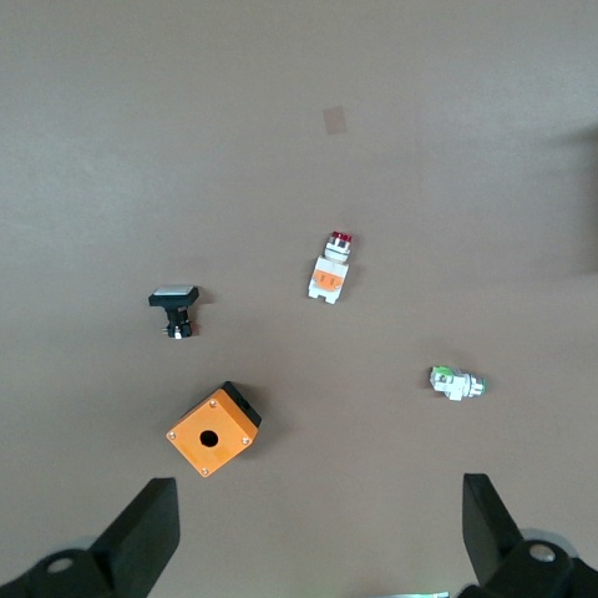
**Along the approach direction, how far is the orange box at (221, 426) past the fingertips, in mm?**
388 mm

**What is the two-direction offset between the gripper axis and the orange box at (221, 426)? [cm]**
14.5 cm to the left and 11.5 cm down

